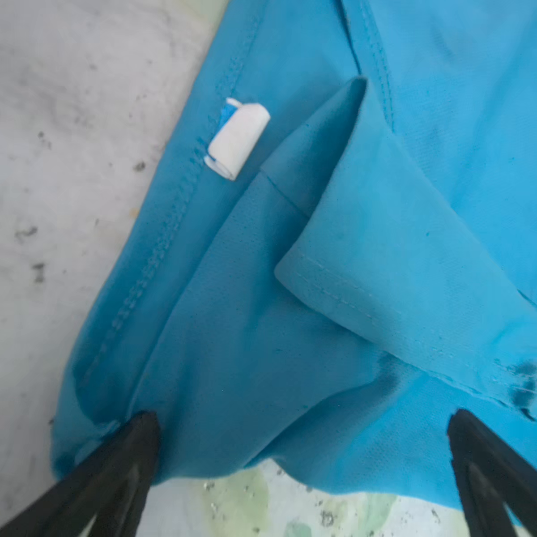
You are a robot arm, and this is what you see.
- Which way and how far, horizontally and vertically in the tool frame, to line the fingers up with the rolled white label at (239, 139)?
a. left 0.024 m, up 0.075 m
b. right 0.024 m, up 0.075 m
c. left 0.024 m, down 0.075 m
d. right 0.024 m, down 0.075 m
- a
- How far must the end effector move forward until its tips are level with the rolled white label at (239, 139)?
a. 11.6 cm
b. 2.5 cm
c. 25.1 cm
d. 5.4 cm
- d
